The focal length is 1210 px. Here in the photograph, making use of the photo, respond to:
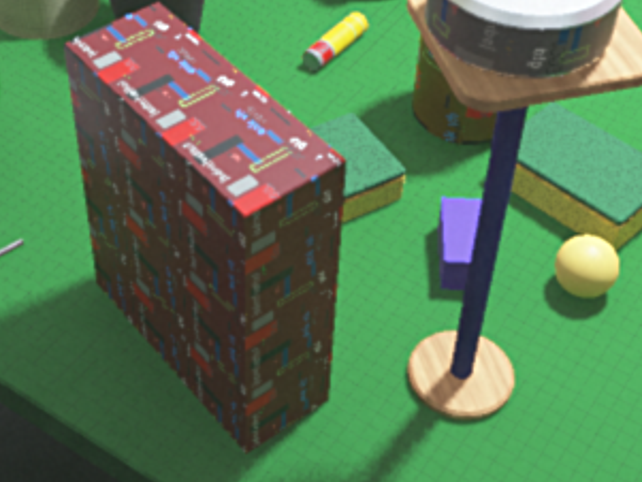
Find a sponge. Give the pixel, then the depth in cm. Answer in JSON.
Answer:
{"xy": [589, 178], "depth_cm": 84.4}

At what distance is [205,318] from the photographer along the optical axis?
2.207ft

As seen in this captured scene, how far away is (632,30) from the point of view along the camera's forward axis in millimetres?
565

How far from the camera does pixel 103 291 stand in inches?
31.45

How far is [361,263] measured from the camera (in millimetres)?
827

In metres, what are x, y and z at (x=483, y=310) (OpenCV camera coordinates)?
(0.092, 0.039, 0.709)

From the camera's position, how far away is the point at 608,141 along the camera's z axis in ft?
2.852

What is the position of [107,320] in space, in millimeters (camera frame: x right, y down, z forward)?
(-138, 52, 784)

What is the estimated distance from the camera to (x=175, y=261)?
0.669 metres

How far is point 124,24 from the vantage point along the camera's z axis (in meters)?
0.668

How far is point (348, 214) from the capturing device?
847 mm
